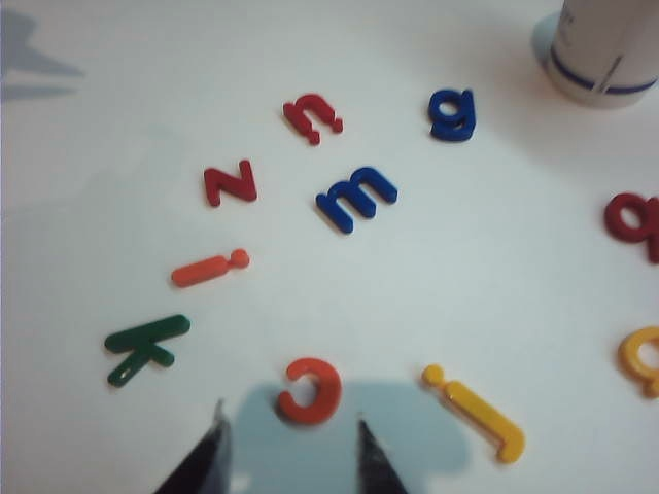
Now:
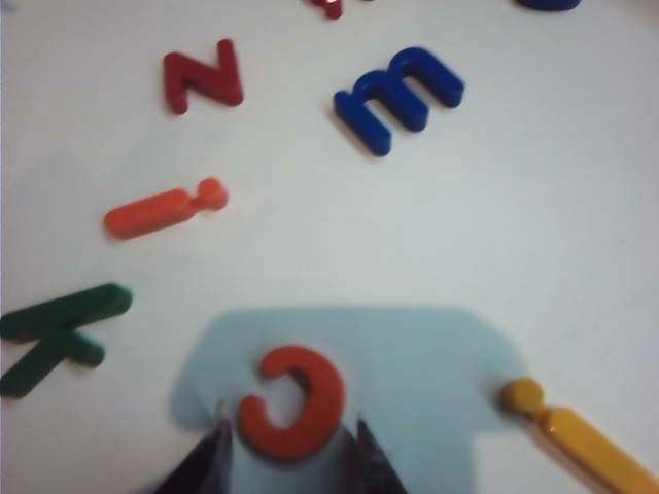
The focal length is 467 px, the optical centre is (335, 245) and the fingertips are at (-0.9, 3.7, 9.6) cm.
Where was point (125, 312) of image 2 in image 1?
[186, 333]
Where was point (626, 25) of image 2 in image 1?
[501, 150]
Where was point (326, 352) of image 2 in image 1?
[328, 360]
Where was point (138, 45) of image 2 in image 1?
[185, 162]
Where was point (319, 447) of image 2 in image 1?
[327, 417]
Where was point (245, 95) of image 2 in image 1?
[258, 194]
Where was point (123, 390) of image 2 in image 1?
[188, 381]
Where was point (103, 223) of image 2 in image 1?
[170, 277]
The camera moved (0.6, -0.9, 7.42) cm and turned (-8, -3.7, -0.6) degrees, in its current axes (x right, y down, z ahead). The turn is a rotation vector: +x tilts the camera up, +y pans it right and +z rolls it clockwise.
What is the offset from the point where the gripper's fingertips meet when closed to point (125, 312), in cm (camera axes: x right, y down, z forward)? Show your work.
Match in image 1: (186, 333)
Lens distortion: small
Without the rotation = (186, 333) rotated by (8, 3.7, 0.6) degrees = (220, 264)
Shift in x = 220 - 125 = 95 px
Pixels from centre = 220 - 335 = -115 px
Depth = (focal length × move right - pixels from centre × move ahead) / shift = (467 × 0.6 - (-115) × 7.42) / 95 = (280.2 - (-853.3)) / 95 = 1133.5 / 95 = 11.9 cm
Right of the camera = (x - centre x) × depth / focal length = (125 - 335) × 11.9 / 467 = -5.4 cm
Down from the camera = (y - centre y) × depth / focal length = (312 - 245) × 11.9 / 467 = 1.7 cm
Offset = (right, down, depth) - fingertips = (-5.4, 1.7, 11.9) - (-0.9, 3.7, 9.6) = (-4.5, -2.0, 2.3) cm
Between the fingers? no
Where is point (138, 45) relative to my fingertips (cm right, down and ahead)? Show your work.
Match in image 1: (185, 162)
Lens distortion: small
Without the rotation = (185, 162) rotated by (8, 3.7, 0.6) degrees = (214, 93)
Shift in x = 214 - 138 = 76 px
Pixels from centre = 214 - 335 = -121 px
Depth = (focal length × move right - pixels from centre × move ahead) / shift = (467 × 0.6 - (-121) × 7.42) / 76 = (280.2 - (-897.82)) / 76 = 1178.02 / 76 = 15.5 cm
Right of the camera = (x - centre x) × depth / focal length = (138 - 335) × 15.5 / 467 = -6.5 cm
Down from the camera = (y - centre y) × depth / focal length = (45 - 245) × 15.5 / 467 = -6.6 cm
Offset = (right, down, depth) - fingertips = (-6.5, -6.6, 15.5) - (-0.9, 3.7, 9.6) = (-5.6, -10.3, 5.9) cm
Between the fingers? no
